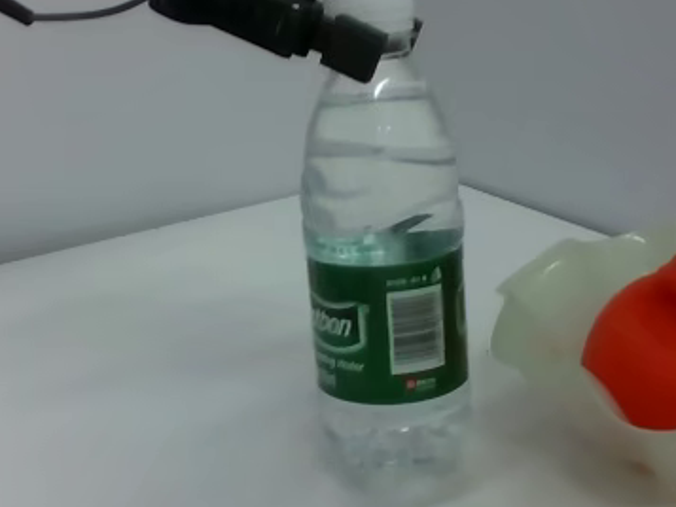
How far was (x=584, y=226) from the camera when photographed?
2.397 ft

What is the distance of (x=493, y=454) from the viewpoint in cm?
46.5

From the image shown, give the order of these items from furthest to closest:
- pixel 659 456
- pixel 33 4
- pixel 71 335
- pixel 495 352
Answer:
pixel 33 4, pixel 71 335, pixel 495 352, pixel 659 456

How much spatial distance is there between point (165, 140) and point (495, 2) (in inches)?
10.00

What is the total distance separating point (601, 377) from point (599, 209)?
28.5 cm

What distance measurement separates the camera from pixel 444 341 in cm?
42.7

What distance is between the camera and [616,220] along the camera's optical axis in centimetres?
69.9

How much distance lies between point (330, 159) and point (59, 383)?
0.800ft

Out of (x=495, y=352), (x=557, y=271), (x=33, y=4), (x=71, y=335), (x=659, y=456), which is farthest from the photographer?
(x=33, y=4)

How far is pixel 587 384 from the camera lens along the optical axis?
0.398 metres

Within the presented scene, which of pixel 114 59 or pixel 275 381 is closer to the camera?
pixel 275 381

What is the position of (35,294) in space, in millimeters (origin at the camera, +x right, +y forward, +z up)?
(-193, 728, -26)

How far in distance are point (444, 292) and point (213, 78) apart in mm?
451

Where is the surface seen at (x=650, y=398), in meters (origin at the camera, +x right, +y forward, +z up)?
(0.115, 0.425, -0.053)

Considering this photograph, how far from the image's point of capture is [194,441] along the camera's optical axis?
506 mm

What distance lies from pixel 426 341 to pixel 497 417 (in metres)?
0.088

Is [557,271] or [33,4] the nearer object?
[557,271]

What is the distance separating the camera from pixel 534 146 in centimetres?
75.7

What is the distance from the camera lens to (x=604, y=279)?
52.1 cm

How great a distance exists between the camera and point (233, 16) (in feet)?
1.334

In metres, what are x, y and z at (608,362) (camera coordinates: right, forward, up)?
(0.104, 0.441, -0.042)

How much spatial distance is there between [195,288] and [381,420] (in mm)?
288

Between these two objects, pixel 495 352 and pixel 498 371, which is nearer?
pixel 495 352
